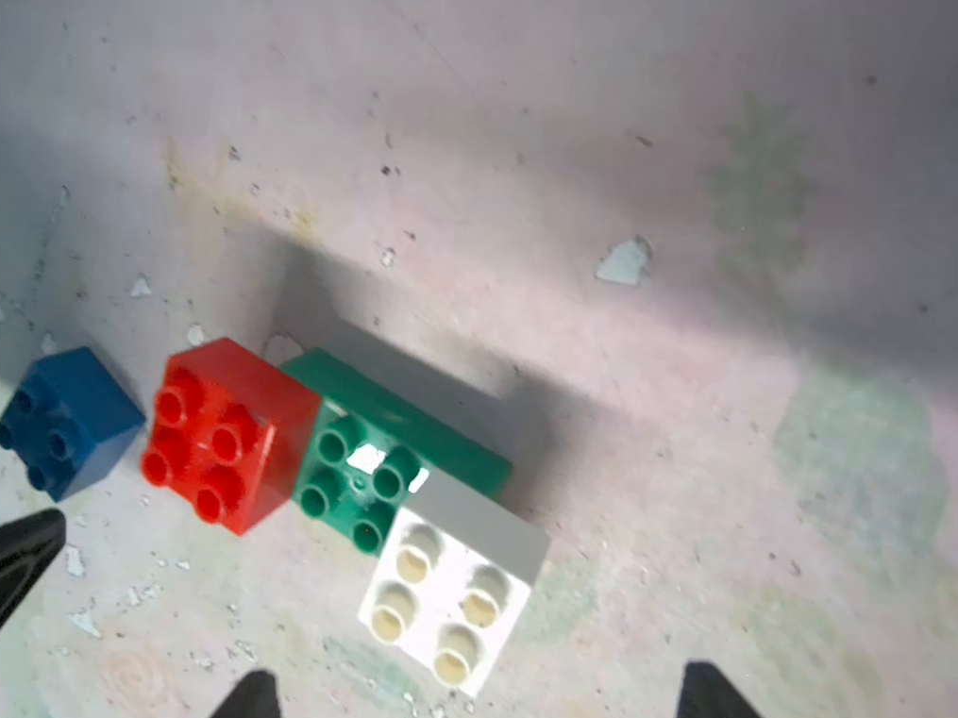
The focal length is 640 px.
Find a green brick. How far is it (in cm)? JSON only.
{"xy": [344, 492], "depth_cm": 16.2}
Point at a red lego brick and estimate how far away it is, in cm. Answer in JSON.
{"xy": [230, 413], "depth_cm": 14.6}
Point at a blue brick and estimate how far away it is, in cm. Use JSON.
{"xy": [73, 421], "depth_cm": 19.4}
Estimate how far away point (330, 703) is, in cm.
20.6
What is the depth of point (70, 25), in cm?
18.8
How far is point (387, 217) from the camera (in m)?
0.165
